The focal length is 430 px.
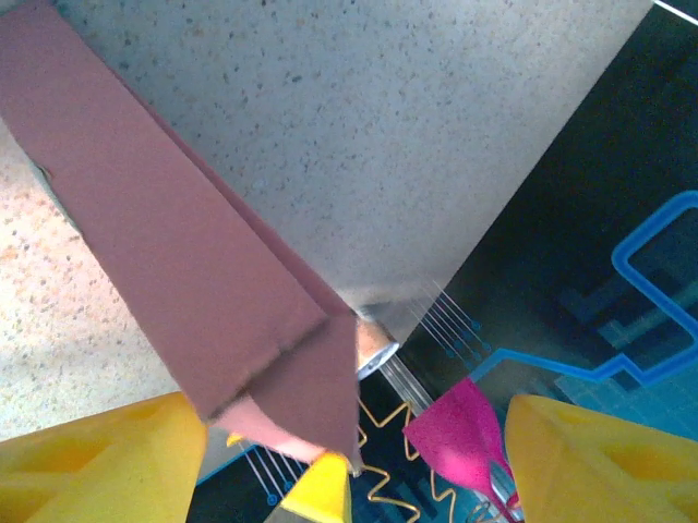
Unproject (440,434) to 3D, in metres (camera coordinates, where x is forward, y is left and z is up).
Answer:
(0.507, -0.109, -0.208)

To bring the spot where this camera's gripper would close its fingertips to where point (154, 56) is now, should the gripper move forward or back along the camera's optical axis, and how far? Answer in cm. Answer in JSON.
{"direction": "forward", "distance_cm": 5.9}

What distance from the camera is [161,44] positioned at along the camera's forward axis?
5.91 inches

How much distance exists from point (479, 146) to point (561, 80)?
0.103m

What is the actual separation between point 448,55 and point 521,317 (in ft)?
1.670

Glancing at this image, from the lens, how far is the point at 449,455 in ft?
1.650

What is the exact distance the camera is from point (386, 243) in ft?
1.416

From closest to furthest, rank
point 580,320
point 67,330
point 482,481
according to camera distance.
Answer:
point 67,330 → point 482,481 → point 580,320

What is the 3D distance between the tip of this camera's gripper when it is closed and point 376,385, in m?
0.908

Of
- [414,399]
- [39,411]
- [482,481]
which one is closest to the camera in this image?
[39,411]

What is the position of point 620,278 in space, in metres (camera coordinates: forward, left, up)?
(0.526, -0.339, -0.022)

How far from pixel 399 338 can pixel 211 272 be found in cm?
81.3

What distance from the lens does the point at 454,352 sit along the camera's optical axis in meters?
0.829

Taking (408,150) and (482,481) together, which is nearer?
(408,150)

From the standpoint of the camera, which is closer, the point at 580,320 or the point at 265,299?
the point at 265,299

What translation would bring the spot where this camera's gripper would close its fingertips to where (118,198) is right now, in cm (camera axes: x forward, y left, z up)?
(0.2, 5.3, 4.8)

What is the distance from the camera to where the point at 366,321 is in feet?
1.713

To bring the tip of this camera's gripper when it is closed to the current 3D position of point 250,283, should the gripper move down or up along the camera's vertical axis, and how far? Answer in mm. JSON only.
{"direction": "up", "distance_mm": 30}

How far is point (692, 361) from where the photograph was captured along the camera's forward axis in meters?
0.498

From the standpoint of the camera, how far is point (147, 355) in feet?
0.996

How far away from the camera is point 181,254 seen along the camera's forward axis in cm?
8.8

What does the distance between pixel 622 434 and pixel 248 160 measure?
198mm

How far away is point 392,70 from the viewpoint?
0.783 feet

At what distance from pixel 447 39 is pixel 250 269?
224 millimetres

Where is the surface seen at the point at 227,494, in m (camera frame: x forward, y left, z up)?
(0.760, 0.220, -0.422)

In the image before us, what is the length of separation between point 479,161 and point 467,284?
34.8 cm
